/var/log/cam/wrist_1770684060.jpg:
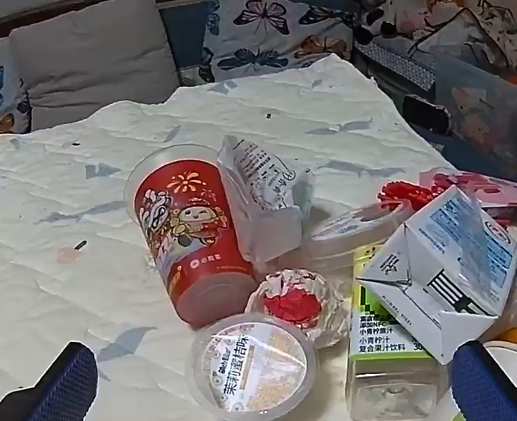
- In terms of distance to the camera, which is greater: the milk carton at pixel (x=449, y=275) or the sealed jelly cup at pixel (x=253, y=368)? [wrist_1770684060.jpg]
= sealed jelly cup
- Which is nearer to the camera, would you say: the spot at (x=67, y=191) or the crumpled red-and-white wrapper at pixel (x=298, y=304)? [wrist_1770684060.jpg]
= crumpled red-and-white wrapper at pixel (x=298, y=304)
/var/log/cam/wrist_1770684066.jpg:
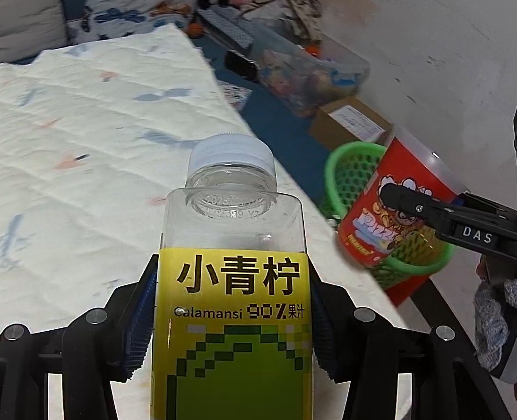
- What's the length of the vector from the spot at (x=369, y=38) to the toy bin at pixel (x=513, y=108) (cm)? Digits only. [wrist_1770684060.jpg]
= 87.2
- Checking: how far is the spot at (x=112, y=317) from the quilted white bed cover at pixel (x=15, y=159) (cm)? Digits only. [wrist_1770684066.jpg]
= 30.5
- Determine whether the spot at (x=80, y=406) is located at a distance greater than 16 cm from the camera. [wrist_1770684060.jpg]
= Nope
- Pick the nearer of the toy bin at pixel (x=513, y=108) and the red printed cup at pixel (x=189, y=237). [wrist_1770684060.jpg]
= red printed cup
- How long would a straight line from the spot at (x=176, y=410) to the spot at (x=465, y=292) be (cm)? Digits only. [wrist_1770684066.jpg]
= 120.1
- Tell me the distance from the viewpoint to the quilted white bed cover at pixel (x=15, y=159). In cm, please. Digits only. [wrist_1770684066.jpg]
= 24.6
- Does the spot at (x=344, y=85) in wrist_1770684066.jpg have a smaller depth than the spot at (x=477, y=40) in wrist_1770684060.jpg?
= Yep
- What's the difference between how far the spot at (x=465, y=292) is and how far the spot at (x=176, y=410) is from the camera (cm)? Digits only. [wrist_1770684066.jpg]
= 82.2
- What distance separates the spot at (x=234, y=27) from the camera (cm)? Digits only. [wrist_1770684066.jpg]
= 119.0
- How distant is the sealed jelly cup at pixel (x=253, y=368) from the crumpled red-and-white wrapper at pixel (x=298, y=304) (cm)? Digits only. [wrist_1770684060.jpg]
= 4.6
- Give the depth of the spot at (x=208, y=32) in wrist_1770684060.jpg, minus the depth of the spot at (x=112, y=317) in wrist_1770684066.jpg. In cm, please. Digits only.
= 153.5
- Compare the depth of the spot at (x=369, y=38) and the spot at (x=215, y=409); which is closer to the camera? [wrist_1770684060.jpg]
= spot at (x=215, y=409)
